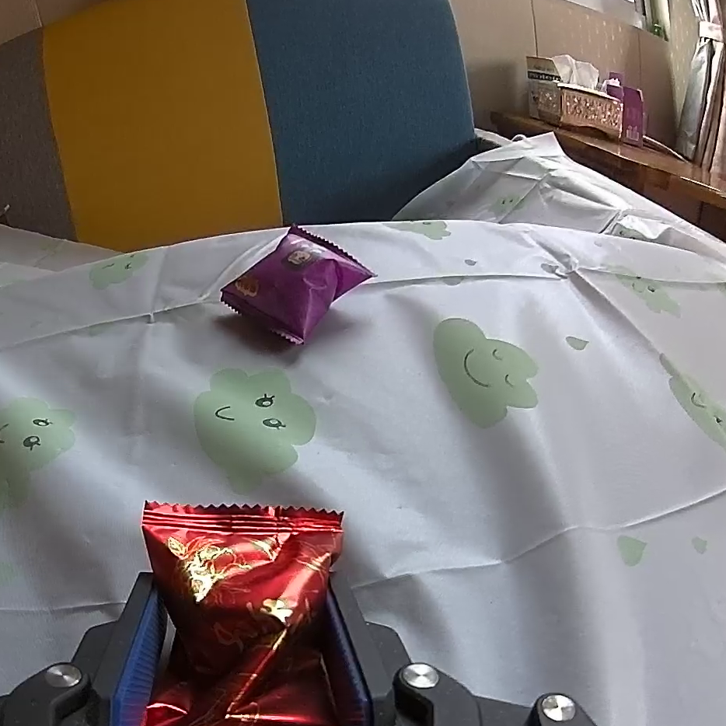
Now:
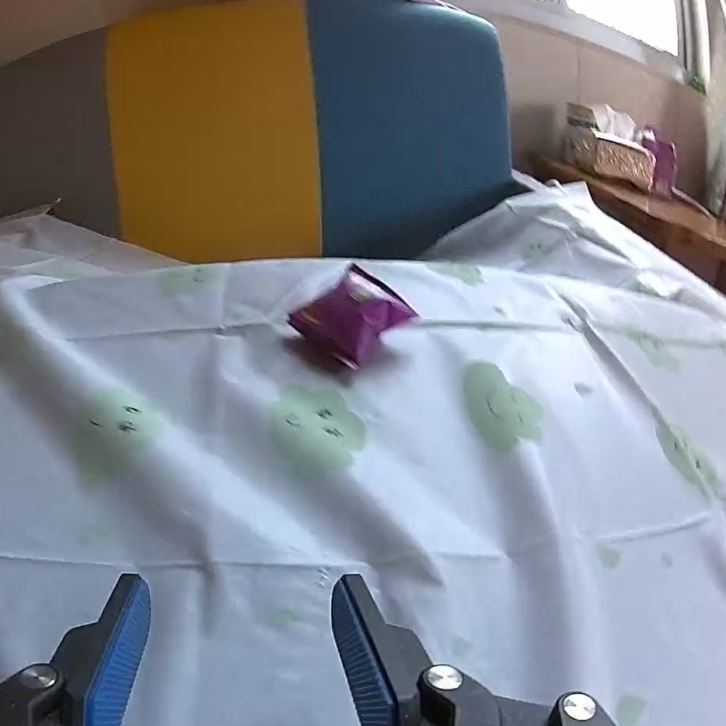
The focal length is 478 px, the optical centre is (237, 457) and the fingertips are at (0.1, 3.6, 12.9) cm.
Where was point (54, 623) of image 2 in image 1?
out of view
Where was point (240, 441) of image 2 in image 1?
[161, 447]
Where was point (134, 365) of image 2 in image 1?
[51, 370]
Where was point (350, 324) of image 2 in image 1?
[291, 292]
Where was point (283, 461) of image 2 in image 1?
[212, 466]
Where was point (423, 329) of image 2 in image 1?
[381, 289]
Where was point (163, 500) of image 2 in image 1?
[68, 528]
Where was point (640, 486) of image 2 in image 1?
[658, 451]
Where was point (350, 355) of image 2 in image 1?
[292, 328]
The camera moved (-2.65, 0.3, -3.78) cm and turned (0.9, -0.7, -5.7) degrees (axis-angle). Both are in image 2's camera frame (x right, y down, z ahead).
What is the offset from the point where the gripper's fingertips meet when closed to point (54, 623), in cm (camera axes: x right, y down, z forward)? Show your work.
In image 1: out of view, so can't triangulate
Depth ≈ 15.4 cm
Right of the camera ≈ -6.5 cm
Down from the camera ≈ 5.9 cm
Offset = (right, down, depth) − fingertips = (-6.5, 5.9, 15.4) − (0.1, 3.6, 12.9) = (-6.6, 2.3, 2.5) cm
Between the fingers? no
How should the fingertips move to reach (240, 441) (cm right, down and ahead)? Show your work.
In image 1: (161, 447)
Lens distortion: small
Corrected for the turn = (161, 447) rotated by (-0.9, 0.7, 5.7) degrees = (168, 447)
Shift in x = 168 − 240 = -72 px
Pixels from centre = 168 − 237 = -69 px
Depth = (focal length × move right − pixels from centre × move ahead) / shift = (478 × (-2.65) − (-69) × (-3.78)) / (-72) = (-1266.7 − 260.82) / (-72) = -1527.52 / (-72) = 21.2 cm
Right of the camera = (x − centre x) × depth / focal length = (240 − 237) × 21.2 / 478 = 0.1 cm
Down from the camera = (y − centre y) × depth / focal length = (441 − 457) × 21.2 / 478 = -0.7 cm
Offset = (right, down, depth) − fingertips = (0.1, -0.7, 21.2) − (0.1, 3.6, 12.9) = (0.0, -4.3, 8.3) cm
Between the fingers? no
